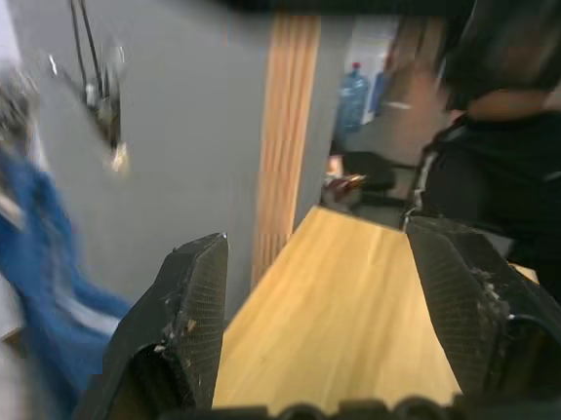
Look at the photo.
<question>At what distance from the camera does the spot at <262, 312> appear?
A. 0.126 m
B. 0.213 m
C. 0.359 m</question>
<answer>C. 0.359 m</answer>
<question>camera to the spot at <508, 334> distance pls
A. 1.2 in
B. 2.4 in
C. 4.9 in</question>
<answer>B. 2.4 in</answer>
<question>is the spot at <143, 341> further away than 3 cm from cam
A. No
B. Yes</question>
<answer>B. Yes</answer>
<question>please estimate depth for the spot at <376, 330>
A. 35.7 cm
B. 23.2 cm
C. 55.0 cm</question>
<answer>A. 35.7 cm</answer>
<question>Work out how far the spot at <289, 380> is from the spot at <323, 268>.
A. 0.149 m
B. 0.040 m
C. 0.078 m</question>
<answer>A. 0.149 m</answer>
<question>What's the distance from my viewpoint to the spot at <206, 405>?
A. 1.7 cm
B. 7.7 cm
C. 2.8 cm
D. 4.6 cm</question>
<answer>B. 7.7 cm</answer>
